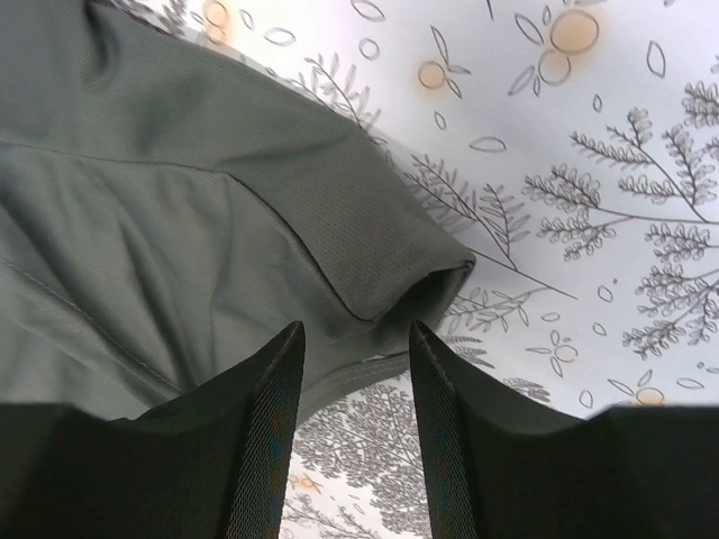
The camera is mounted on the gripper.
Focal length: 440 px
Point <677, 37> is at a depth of 12.1 centimeters.
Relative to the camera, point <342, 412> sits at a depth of 22.1 centimeters.
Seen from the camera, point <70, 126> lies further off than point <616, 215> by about 2.8 centimeters.
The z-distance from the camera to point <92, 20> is 15.6 centimeters.
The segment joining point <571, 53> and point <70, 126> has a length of 18.4 centimeters.
